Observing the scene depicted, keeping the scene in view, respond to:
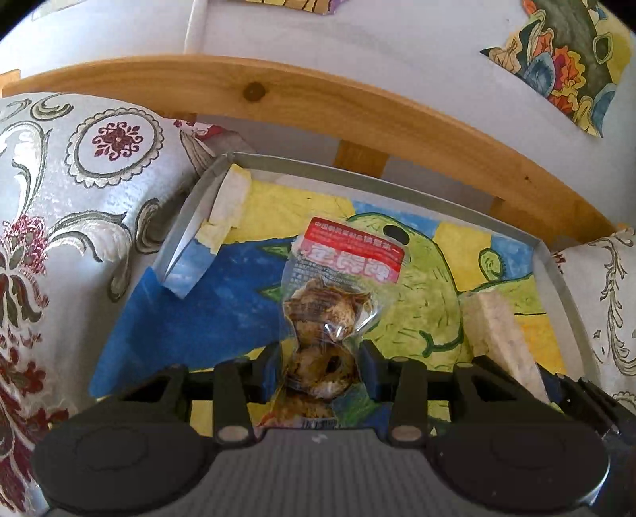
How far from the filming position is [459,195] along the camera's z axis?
0.900 feet

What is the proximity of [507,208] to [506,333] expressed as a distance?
0.179 meters

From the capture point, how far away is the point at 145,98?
19.8 centimetres

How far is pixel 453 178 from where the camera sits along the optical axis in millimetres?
262

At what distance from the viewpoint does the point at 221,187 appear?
221 millimetres

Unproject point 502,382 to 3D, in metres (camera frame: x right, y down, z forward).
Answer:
(0.059, 0.035, 0.078)

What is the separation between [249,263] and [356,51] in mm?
240

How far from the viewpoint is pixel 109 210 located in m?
0.142

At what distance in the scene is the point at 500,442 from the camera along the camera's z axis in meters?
0.049

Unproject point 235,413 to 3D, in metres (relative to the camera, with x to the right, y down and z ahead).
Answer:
(-0.022, 0.035, 0.067)

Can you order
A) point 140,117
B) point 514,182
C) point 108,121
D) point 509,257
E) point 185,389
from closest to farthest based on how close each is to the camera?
point 185,389, point 108,121, point 140,117, point 514,182, point 509,257

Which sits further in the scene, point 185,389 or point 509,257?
point 509,257

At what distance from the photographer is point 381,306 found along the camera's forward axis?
0.491ft

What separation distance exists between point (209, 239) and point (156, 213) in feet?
0.142

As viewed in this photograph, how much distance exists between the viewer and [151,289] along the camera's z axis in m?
0.143

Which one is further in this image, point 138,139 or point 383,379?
point 138,139

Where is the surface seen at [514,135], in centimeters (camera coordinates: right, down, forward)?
(24.6, -17.8, 28.1)

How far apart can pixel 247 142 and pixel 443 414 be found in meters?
0.267

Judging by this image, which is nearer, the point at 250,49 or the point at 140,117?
the point at 140,117

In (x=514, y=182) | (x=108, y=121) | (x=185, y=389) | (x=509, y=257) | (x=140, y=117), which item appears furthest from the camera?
(x=509, y=257)

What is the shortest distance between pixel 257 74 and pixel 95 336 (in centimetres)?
22.8

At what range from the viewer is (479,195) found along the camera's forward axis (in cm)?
27.2

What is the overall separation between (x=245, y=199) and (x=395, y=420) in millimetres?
212
